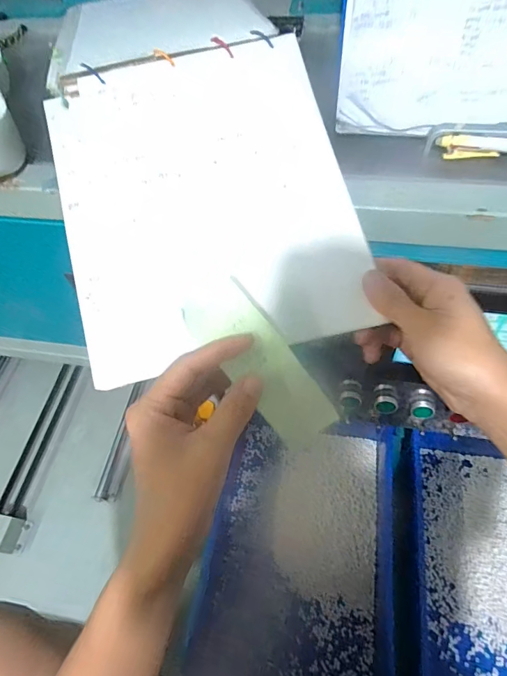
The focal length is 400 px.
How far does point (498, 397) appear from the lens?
24.9cm

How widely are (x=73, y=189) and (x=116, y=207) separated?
59mm

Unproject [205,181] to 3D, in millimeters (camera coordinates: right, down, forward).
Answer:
(-41, -134, 345)

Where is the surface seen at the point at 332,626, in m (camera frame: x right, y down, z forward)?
(0.119, 0.435, 0.606)

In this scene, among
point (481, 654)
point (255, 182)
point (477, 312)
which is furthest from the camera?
point (481, 654)

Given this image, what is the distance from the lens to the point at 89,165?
1.183ft

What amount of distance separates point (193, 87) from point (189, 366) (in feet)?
0.896

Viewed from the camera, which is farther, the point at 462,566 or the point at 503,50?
the point at 462,566

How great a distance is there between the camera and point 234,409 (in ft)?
0.808

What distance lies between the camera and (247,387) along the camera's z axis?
255 millimetres

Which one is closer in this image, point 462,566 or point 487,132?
point 487,132

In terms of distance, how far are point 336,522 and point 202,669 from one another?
293mm

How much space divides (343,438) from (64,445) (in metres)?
0.590

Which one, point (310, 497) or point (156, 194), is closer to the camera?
point (156, 194)

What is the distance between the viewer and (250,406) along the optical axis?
0.828 feet

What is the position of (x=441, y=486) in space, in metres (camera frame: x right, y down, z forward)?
(0.330, 0.261, 0.703)

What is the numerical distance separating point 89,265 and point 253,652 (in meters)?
0.612

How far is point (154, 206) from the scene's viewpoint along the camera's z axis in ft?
1.125

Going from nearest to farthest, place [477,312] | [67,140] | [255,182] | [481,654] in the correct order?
[477,312]
[255,182]
[67,140]
[481,654]

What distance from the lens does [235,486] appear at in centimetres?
73.2

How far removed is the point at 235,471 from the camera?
2.435ft

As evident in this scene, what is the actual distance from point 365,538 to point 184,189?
604 millimetres

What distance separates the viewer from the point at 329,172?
13.32 inches
